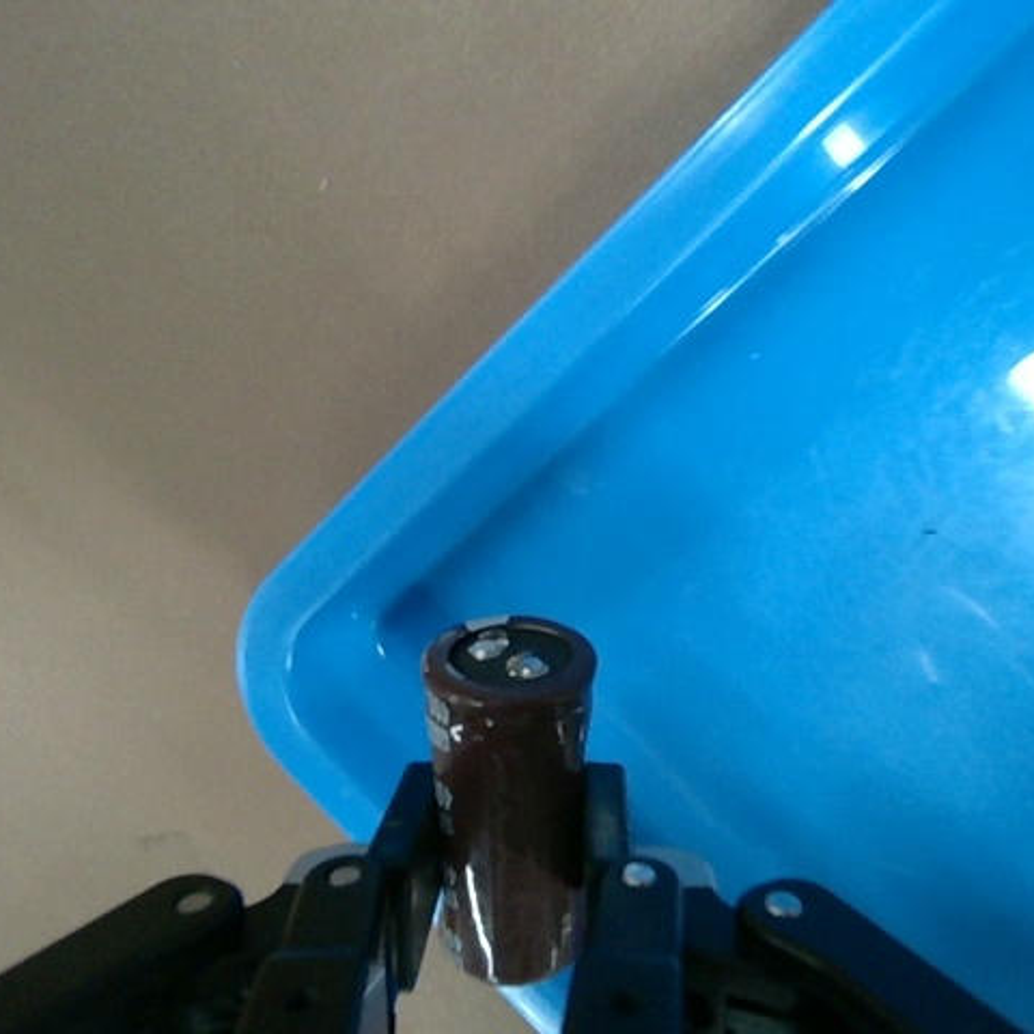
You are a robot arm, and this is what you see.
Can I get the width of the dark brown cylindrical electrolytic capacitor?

approximately 0.026 meters

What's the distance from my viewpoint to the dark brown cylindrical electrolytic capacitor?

approximately 0.135 meters

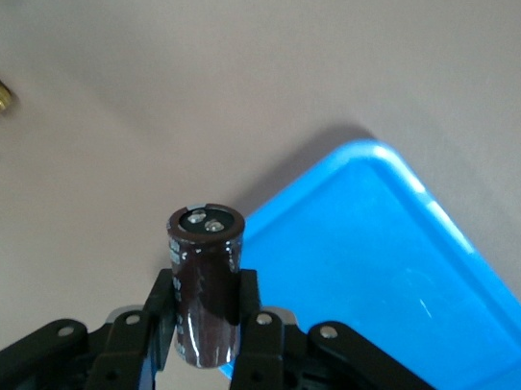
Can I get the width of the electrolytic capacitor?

approximately 0.024 meters

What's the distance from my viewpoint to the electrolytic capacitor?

approximately 0.136 meters

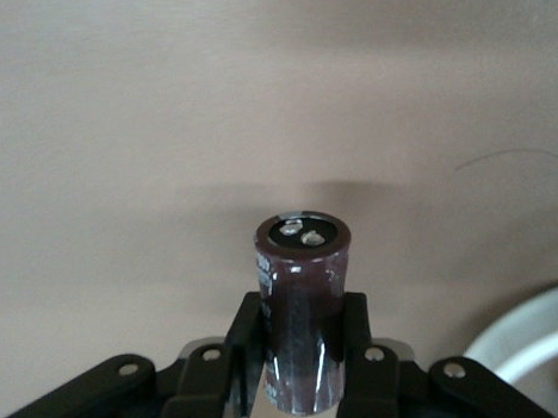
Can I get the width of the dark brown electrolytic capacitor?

approximately 0.024 meters

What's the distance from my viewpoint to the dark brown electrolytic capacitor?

approximately 0.131 meters

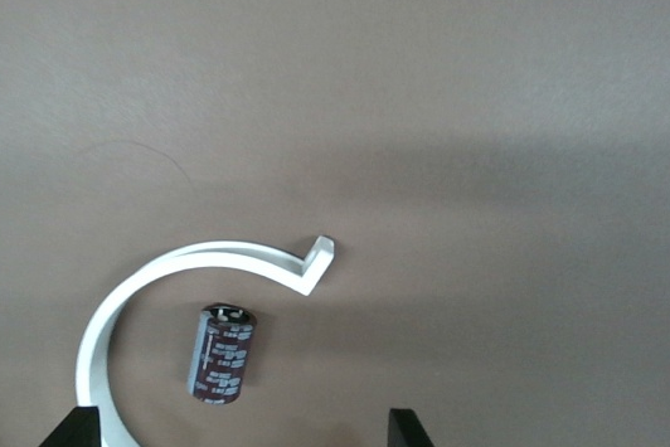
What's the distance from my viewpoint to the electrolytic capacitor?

approximately 0.250 meters

